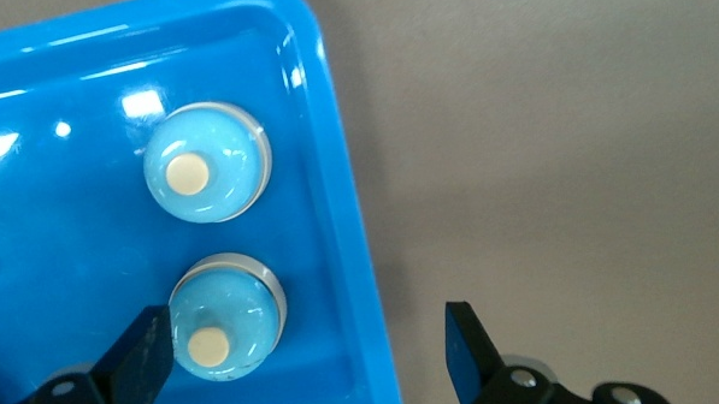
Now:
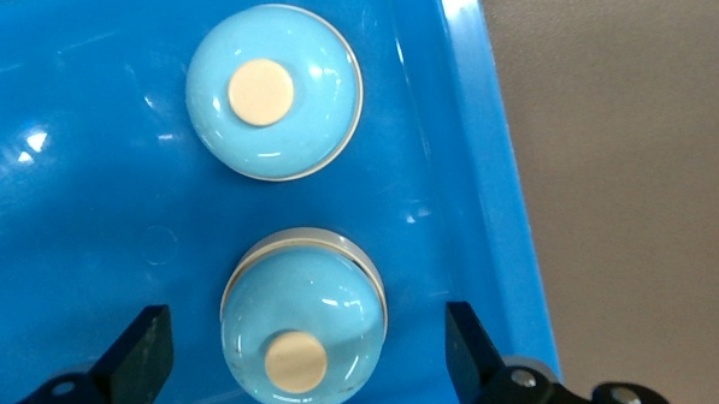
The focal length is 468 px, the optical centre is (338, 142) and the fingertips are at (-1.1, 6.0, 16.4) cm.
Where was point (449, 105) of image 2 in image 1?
[319, 174]
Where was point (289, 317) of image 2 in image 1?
[208, 317]
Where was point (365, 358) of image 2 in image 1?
[260, 346]
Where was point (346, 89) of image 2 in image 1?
[251, 160]
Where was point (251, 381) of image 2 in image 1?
[181, 358]
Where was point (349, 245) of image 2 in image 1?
[260, 266]
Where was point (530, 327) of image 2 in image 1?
[371, 335]
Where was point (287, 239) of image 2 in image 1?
[214, 262]
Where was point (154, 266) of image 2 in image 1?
[126, 275]
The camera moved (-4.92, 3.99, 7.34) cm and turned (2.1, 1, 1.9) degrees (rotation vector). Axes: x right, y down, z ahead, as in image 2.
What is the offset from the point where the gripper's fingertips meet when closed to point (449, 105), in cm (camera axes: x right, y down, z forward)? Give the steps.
Same point in image 1: (319, 174)
Lens distortion: small
Without the rotation = (319, 174) rotated by (-2.1, -1, -1.9) degrees = (312, 192)
Parallax in x = 312 - 449 = -137 px
Pixels from centre = 312 - 338 = -26 px
Depth = (focal length * move right - pixels from centre * move ahead) / parallax = (468 * (-4.92) - (-26) * 7.34) / (-137) = (-2302.56 - (-190.84)) / (-137) = -2111.72 / (-137) = 15.4 cm
Right of the camera = (x - centre x) * depth / focal length = (449 - 338) * 15.4 / 468 = 3.7 cm
Down from the camera = (y - centre y) * depth / focal length = (105 - 142) * 15.4 / 468 = -1.2 cm
Offset = (right, down, depth) - fingertips = (3.7, -1.2, 15.4) - (-1.1, 6.0, 16.4) = (4.8, -7.2, -1.0) cm
Would closing now pinch that exact spot? no
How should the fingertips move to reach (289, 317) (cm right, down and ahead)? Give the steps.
Same point in image 1: (208, 317)
Lens distortion: small
Without the rotation = (208, 317) rotated by (-2.1, -1, -1.9) degrees = (203, 342)
Parallax in x = 203 - 289 = -86 px
Pixels from centre = 203 - 338 = -135 px
Depth = (focal length * move right - pixels from centre * move ahead) / parallax = (468 * (-4.92) - (-135) * 7.34) / (-86) = (-2302.56 - (-990.9)) / (-86) = -1311.66 / (-86) = 15.3 cm
Right of the camera = (x - centre x) * depth / focal length = (289 - 338) * 15.3 / 468 = -1.6 cm
Down from the camera = (y - centre y) * depth / focal length = (317 - 142) * 15.3 / 468 = 5.7 cm
Offset = (right, down, depth) - fingertips = (-1.6, 5.7, 15.3) - (-1.1, 6.0, 16.4) = (-0.5, -0.3, -1.1) cm
Would closing now pinch that exact spot? yes
